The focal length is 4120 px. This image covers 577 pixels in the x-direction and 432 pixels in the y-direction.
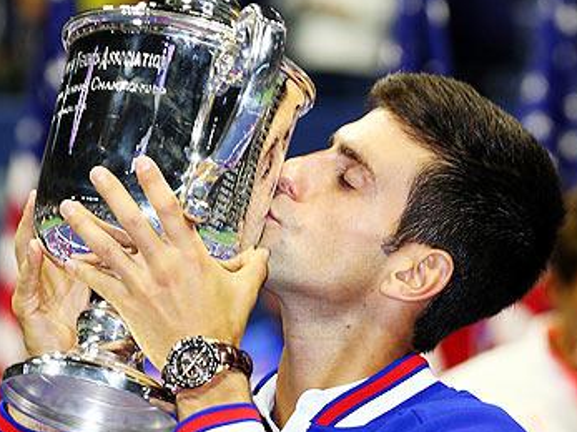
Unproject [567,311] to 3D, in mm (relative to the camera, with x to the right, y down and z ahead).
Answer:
(647, 221, 9546)

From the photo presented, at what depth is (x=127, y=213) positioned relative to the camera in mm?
4696

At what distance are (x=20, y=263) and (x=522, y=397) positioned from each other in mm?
3940

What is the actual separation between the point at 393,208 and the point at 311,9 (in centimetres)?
1321

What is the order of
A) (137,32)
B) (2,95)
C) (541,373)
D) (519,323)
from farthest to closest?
(2,95) → (519,323) → (541,373) → (137,32)

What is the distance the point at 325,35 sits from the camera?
18486mm

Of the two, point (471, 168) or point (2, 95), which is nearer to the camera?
point (471, 168)

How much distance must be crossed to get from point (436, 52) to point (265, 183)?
926cm

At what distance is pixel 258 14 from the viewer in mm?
5021

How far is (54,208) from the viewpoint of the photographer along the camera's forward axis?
16.4ft

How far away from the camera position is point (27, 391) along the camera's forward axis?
5078 millimetres

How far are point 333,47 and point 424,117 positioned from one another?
13.1m

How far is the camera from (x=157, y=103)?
4.98 meters

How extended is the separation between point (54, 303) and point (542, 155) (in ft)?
2.21

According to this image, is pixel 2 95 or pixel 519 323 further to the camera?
pixel 2 95

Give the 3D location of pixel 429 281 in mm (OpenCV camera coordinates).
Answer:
(184, 85, 5355)

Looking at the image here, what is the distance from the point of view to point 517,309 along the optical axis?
13842 mm

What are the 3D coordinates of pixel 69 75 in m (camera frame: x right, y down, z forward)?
(-0.27, -0.18, 5.16)

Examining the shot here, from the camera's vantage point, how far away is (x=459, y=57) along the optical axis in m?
17.5

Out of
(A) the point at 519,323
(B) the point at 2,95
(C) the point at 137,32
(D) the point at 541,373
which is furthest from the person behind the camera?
(B) the point at 2,95

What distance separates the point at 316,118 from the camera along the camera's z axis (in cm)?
1732

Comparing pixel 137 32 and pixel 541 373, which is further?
pixel 541 373

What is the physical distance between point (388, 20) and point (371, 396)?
43.7ft
